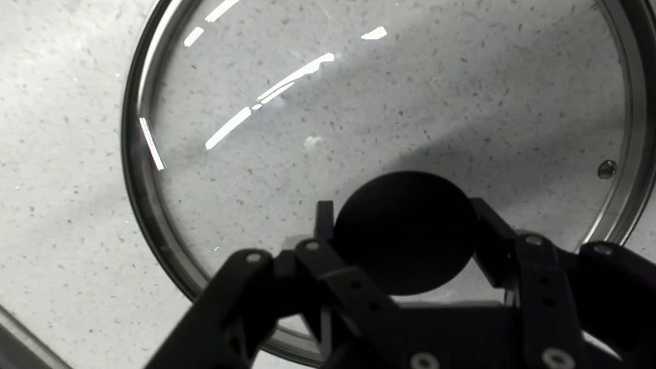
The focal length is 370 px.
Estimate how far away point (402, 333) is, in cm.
7.7
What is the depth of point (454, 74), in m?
0.19
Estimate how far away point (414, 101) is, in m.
0.19
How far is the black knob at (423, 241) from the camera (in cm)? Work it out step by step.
Physical size ≈ 5.3 cm
Opposite edges: (357, 189), (460, 271)
Apparent size = √((460 − 357)² + (271 − 189)²) = 132 px
Depth = focal length × physical size / apparent size = 370 × 5.3 / 132 = 14.9 cm
